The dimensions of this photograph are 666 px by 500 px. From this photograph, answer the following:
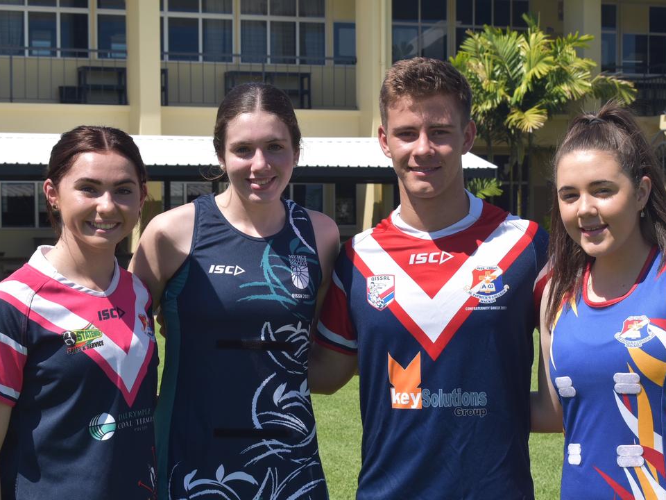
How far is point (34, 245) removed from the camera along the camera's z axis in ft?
77.9

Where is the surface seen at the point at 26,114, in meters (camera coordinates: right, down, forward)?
(-6.27, -2.77, 19.24)

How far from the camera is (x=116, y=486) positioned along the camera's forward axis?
2638 mm

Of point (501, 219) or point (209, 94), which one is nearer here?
point (501, 219)

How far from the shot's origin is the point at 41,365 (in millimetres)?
2567

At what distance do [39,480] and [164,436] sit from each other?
21.9 inches

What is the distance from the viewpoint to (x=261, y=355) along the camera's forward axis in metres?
3.06

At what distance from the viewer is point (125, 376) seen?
2.69 metres

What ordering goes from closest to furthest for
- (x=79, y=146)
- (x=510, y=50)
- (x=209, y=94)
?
(x=79, y=146) < (x=510, y=50) < (x=209, y=94)

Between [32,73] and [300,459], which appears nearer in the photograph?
[300,459]

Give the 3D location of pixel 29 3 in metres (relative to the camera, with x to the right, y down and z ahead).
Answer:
(-7.16, -5.82, 22.23)

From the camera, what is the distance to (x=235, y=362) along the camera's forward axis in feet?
9.99

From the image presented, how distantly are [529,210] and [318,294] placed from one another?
70.4 ft

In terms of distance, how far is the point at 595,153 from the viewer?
266 centimetres

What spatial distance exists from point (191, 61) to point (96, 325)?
2059 centimetres

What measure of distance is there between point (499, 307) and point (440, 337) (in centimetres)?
21

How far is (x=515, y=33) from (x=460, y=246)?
1729 centimetres

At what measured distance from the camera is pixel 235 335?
10.0 ft

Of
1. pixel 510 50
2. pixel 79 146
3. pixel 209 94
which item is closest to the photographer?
pixel 79 146

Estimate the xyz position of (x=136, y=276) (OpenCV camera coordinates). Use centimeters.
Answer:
(-63, 9, 300)

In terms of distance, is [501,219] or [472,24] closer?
[501,219]

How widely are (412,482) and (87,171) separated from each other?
4.46ft

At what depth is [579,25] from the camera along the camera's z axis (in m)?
21.8
